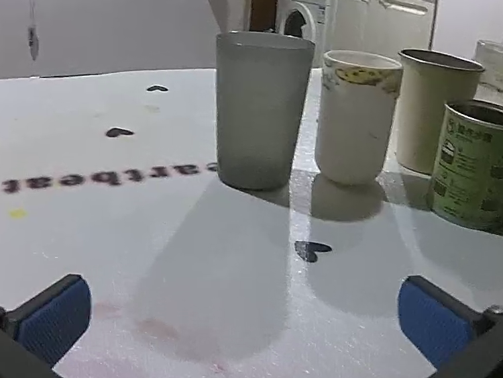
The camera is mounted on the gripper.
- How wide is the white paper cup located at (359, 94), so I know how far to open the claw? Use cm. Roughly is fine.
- 6 centimeters.
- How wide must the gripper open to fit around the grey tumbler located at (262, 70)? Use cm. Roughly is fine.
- 6 centimeters.
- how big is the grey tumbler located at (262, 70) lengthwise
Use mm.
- 129 millimeters.
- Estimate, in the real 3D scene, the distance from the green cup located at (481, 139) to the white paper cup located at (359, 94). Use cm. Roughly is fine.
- 10 centimeters.
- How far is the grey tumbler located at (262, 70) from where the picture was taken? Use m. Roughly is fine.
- 0.35 meters.
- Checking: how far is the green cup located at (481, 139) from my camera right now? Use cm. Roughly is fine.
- 33 centimeters.
